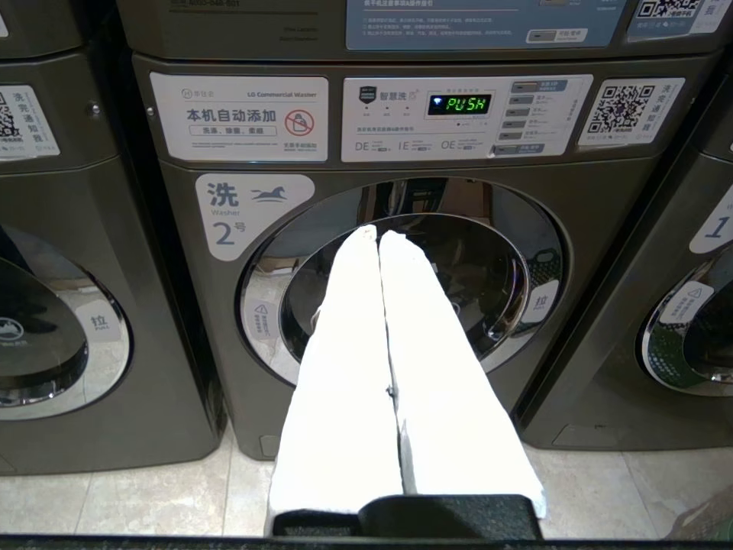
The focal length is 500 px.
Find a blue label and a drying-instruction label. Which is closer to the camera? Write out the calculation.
Blue label: at (404, 25), depth ≈ 49.1 cm
Drying-instruction label: at (244, 119), depth ≈ 56.0 cm
Compare the depths: 49.1 < 56.0
Closer: blue label
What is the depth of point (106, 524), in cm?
112.6
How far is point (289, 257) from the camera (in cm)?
72.7
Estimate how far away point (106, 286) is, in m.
0.756
